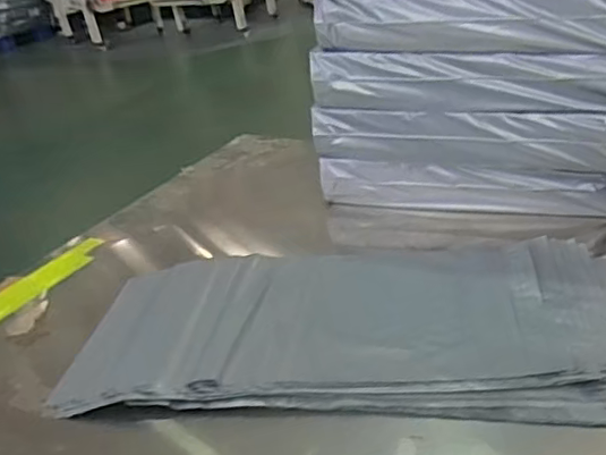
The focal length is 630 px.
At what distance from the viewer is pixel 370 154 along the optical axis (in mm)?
1307

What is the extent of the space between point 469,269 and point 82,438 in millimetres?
638

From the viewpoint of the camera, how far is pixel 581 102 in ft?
3.482

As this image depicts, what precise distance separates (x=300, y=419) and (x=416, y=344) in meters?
0.207

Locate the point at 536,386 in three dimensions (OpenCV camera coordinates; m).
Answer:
(0.309, 0.210, 0.797)

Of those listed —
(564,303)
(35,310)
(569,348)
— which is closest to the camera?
(569,348)

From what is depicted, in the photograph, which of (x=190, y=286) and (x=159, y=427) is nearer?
(x=159, y=427)

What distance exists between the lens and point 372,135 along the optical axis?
1284mm

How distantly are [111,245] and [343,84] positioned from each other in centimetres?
59.6

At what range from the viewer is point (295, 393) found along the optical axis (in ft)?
2.857

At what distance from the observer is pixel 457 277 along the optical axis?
1.041 metres

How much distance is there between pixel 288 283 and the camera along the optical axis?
3.599ft

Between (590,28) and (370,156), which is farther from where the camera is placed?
(370,156)

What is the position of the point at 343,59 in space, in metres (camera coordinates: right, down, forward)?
(0.080, -0.318, 1.219)

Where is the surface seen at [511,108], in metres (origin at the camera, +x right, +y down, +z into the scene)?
(0.381, -0.219, 1.128)

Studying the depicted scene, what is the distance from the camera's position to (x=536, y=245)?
42.22 inches

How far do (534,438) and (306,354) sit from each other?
350 millimetres

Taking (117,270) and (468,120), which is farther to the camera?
(117,270)

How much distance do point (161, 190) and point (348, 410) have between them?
3.048ft

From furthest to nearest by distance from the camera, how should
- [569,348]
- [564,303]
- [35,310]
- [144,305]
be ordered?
[35,310] → [144,305] → [564,303] → [569,348]

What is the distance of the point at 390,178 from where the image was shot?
4.322 ft

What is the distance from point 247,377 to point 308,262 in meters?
0.292

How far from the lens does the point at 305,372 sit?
2.973ft
